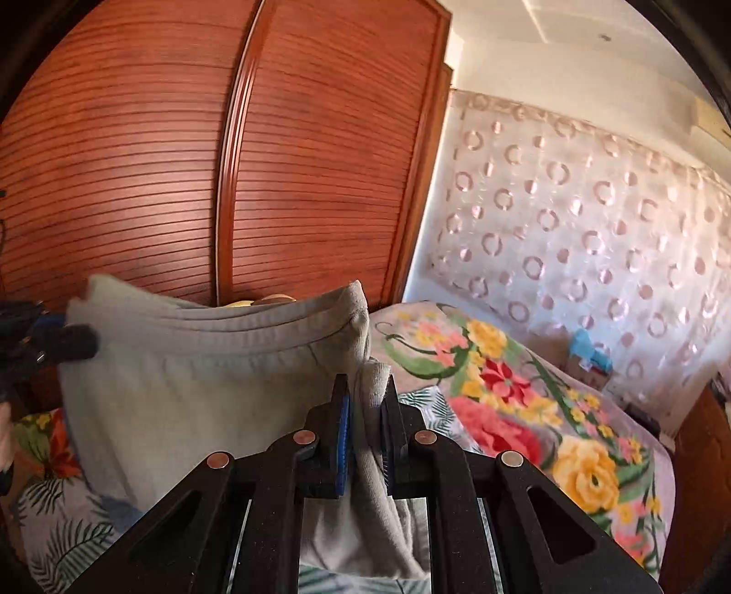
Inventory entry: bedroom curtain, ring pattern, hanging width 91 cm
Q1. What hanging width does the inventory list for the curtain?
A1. 91 cm

Q2. Say the depth of the waistband near (228, 320). A rough figure will do.
A2. 140 mm.

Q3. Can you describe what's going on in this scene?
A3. Black grippers are holding up a pale grey-green piece of clothing above a bed with colourful floral and leafy fabric. Behind it stands a reddish-brown wooden wardrobe with slatted doors. On the right, a pale curtain patterned with circles hangs across the wall.

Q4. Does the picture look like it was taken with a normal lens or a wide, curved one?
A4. A wide, curved one

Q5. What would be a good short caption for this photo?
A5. Robot grippers handling a garment over a bed

Q6. Is the spot at pixel (471, 241) more than 900 mm from where the picture was taken?
A6. Yes.

